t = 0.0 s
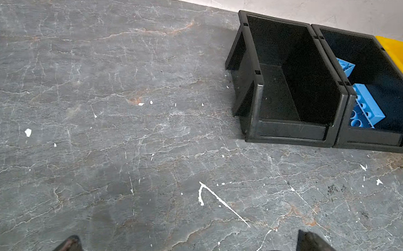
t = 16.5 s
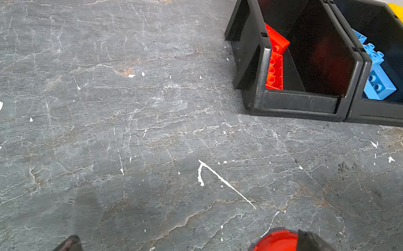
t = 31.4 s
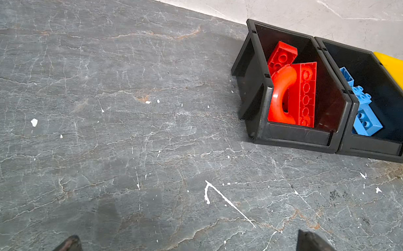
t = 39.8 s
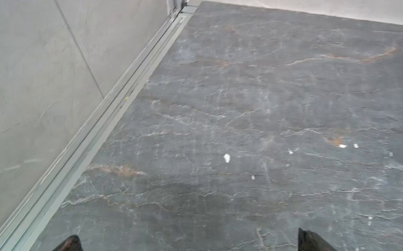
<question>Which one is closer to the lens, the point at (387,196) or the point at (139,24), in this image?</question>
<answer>the point at (387,196)</answer>
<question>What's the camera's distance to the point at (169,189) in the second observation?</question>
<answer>8.1 in</answer>
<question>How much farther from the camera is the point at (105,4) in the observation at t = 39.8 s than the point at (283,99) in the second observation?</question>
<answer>3.5 in</answer>
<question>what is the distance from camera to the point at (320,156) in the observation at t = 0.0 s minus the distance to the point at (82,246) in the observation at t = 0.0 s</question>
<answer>4.7 in</answer>
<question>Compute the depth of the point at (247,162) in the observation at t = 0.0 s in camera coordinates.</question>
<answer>11.3 in</answer>
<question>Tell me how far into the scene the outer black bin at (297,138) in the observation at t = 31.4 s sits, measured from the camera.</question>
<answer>11.3 in</answer>
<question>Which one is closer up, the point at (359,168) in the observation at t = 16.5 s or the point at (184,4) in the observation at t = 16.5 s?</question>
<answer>the point at (359,168) in the observation at t = 16.5 s</answer>
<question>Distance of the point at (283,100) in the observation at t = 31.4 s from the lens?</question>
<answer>12.8 in</answer>
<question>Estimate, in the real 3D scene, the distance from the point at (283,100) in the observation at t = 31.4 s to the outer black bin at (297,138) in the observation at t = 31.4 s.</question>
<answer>2.4 in</answer>
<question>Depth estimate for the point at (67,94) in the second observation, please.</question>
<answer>9.1 in</answer>
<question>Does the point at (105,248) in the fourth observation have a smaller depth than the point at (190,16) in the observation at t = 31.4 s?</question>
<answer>yes</answer>
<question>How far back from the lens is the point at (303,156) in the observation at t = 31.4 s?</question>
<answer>12.7 in</answer>
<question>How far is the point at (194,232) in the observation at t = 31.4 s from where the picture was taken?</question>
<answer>8.7 in</answer>
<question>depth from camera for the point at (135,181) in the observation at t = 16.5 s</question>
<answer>8.0 in</answer>
